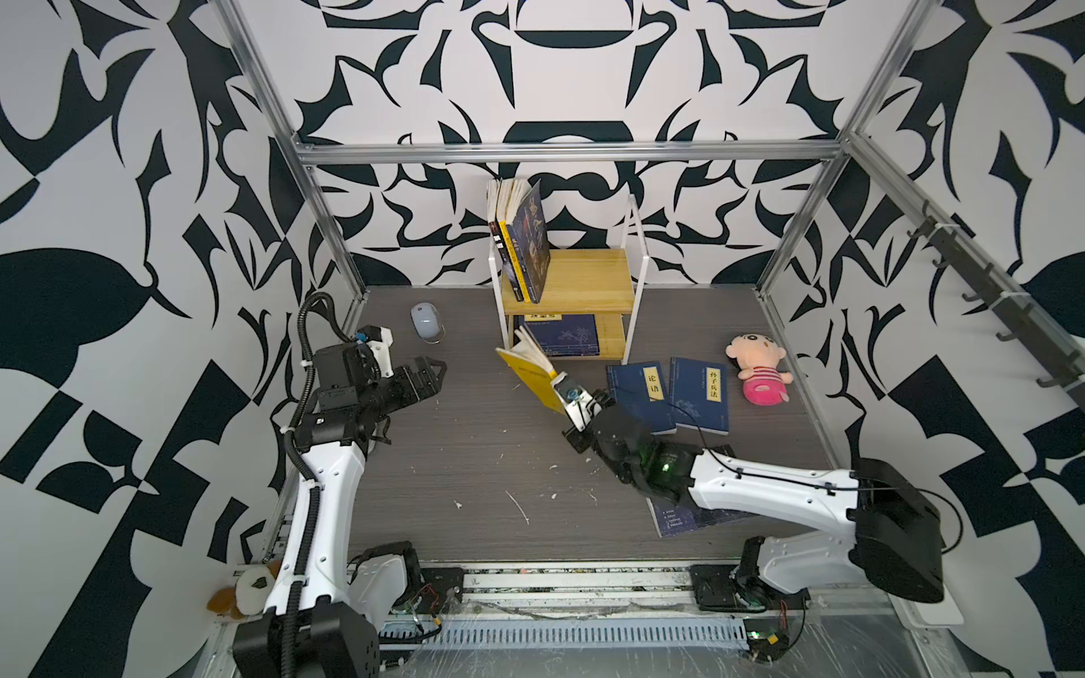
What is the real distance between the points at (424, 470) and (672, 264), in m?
0.86
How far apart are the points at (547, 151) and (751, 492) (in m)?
0.83
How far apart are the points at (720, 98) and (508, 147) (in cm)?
46.0
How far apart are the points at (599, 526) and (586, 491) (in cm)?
7.1
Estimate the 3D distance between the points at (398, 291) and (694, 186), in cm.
86.6
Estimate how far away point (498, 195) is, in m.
0.83
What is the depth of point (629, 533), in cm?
82.3
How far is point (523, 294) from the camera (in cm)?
90.7
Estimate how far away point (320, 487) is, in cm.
47.2
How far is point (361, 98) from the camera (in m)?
0.88
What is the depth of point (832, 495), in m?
0.46
